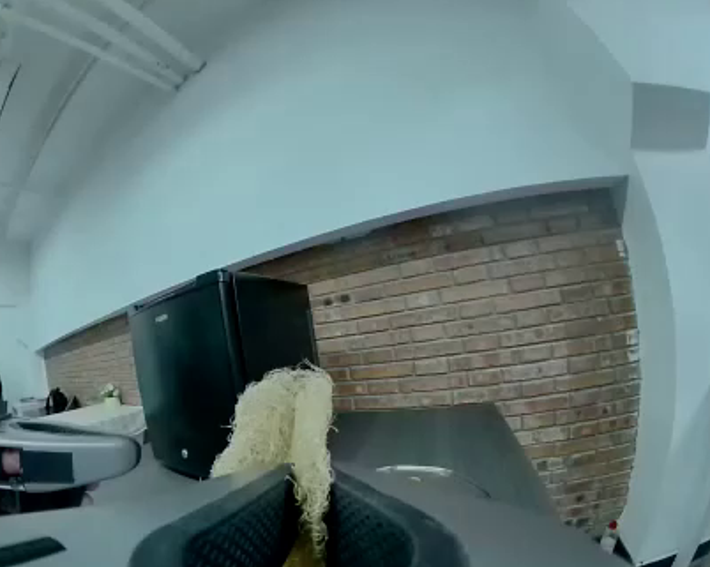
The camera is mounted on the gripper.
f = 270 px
farthest of the point at (426, 393) and the point at (159, 279)	the point at (159, 279)
which farther the point at (251, 235) vs the point at (133, 225)	the point at (133, 225)
camera depth of the point at (334, 117)	0.980 meters
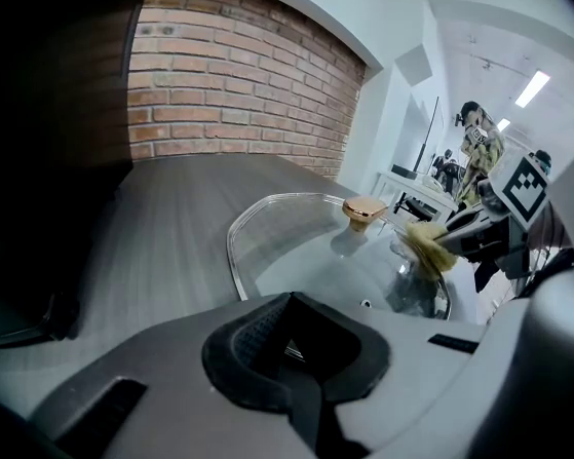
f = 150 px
farthest of the point at (208, 209) and the point at (163, 319)	the point at (208, 209)
which farther the point at (283, 263) vs the point at (218, 202)	the point at (218, 202)
camera depth of the point at (270, 271)	0.158 meters
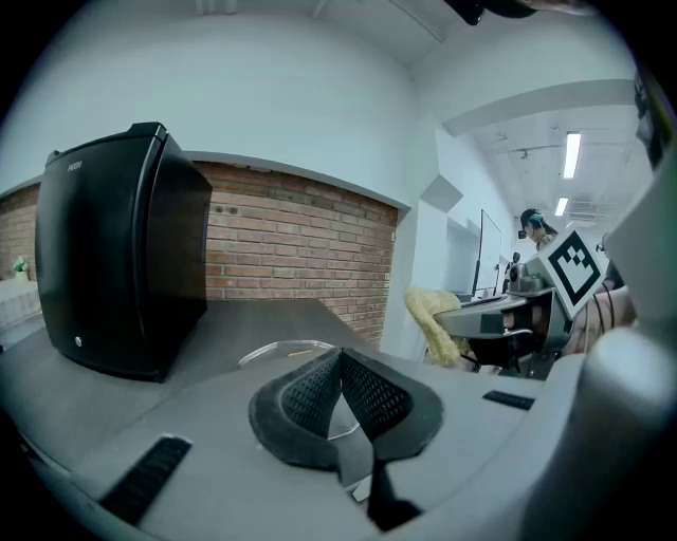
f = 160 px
farthest of the point at (402, 308) and the point at (208, 325)	the point at (402, 308)
which farther the point at (371, 271) vs the point at (442, 322)	the point at (371, 271)
camera depth of the point at (233, 268)	0.703 meters
